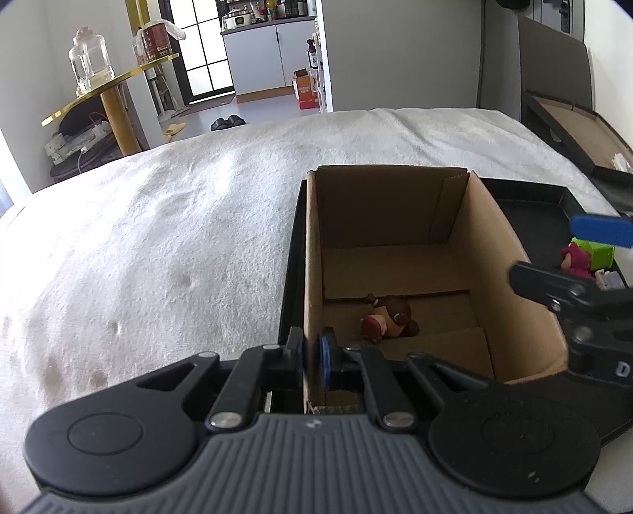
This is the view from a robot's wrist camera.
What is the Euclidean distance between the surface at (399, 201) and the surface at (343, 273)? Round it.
3 in
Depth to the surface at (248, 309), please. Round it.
10 in
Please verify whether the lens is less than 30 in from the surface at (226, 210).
Yes
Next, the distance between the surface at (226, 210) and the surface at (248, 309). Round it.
7 in
